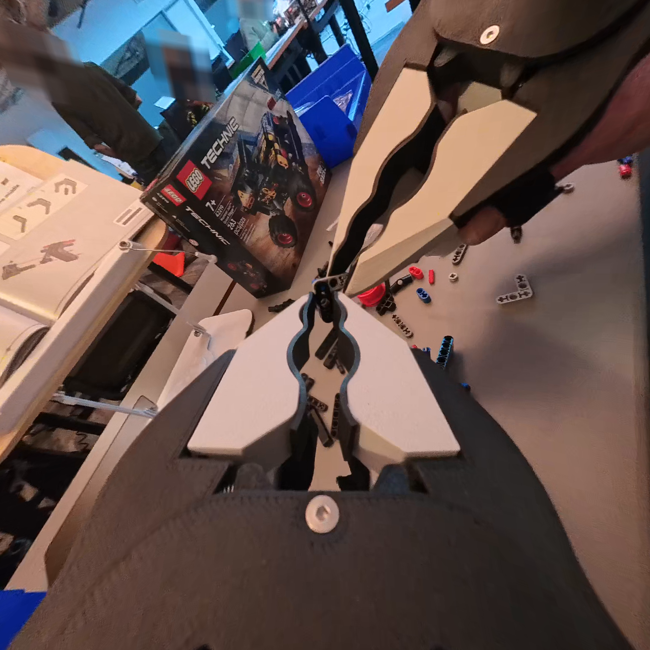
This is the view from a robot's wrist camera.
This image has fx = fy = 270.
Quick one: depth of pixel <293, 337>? Its depth is about 100 millimetres.
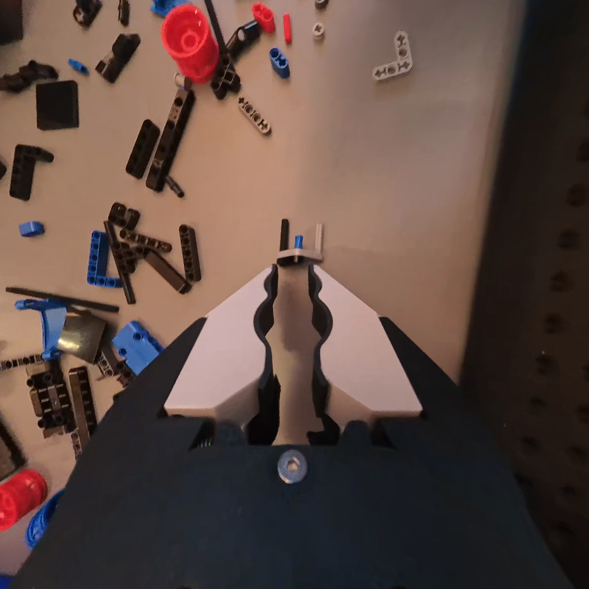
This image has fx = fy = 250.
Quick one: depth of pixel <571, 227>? Its depth is about 126 millimetres.
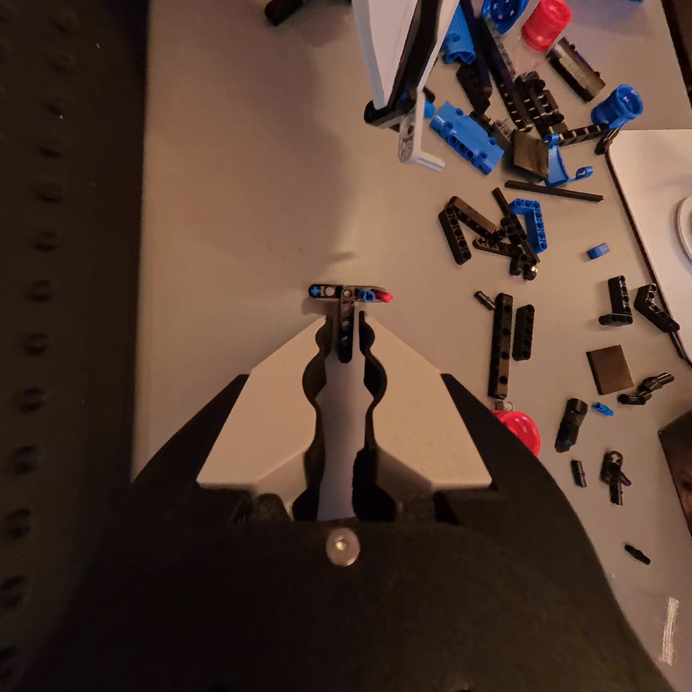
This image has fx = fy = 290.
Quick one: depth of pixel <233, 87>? Its depth is about 176 millimetres.
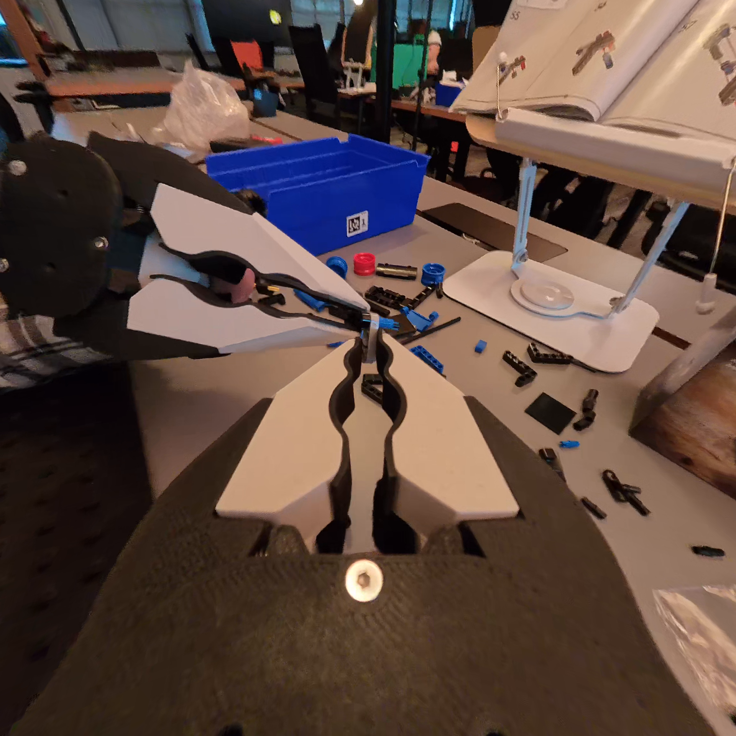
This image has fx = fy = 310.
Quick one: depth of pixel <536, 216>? Its depth is about 2124 millimetres.
